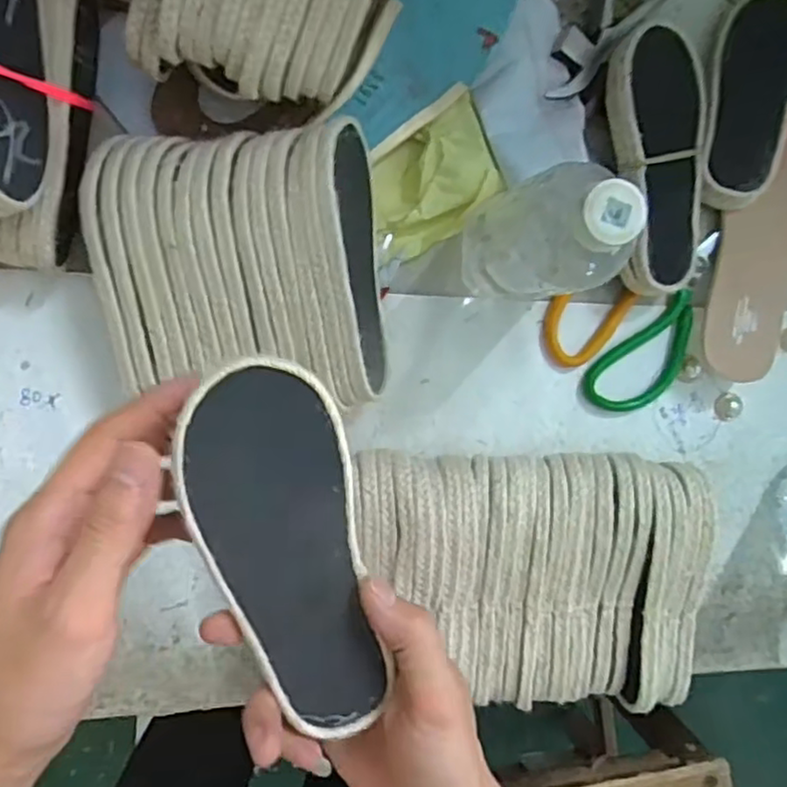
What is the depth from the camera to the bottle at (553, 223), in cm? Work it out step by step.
Opposite edges: (461, 231), (644, 230)
Real size parallel to the image plane ≈ 10.6 cm
Size in pixels = sqrt((644 - 461)^2 + (231 - 230)^2) = 183 px
Focal length ≈ 680 px
Depth = focal length * real size / size in pixels = 680 * 10.6 / 183 = 39.4 cm
